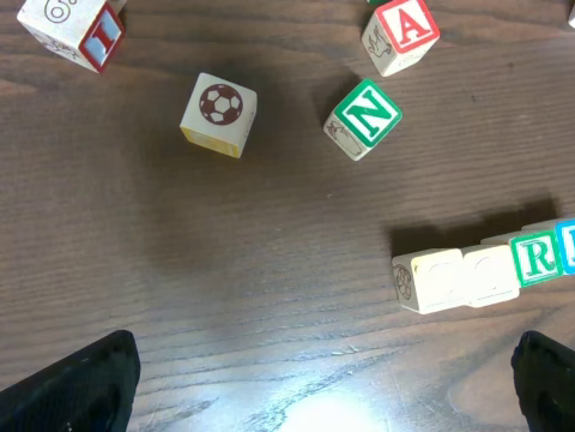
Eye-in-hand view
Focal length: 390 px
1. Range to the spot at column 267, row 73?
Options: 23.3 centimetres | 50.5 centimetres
23.3 centimetres
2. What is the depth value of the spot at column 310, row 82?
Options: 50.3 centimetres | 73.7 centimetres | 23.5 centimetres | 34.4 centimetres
23.5 centimetres
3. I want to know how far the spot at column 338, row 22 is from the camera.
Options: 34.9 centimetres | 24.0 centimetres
24.0 centimetres
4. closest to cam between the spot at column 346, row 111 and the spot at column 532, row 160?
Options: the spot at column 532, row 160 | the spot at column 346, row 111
the spot at column 346, row 111
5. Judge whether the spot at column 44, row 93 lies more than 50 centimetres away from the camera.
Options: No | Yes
No
